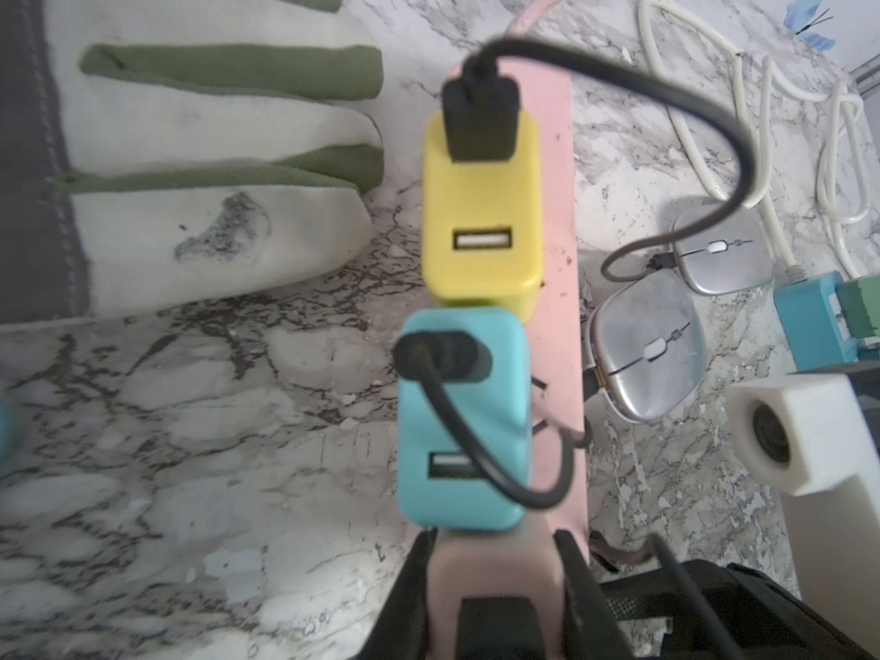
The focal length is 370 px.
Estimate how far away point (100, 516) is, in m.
0.101
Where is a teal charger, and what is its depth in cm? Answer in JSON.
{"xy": [445, 496], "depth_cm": 6.9}
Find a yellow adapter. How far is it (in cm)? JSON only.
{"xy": [482, 200], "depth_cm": 7.5}
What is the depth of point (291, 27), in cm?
14.1
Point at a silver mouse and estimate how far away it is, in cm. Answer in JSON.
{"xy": [647, 351], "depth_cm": 16.7}
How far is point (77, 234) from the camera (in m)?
0.105
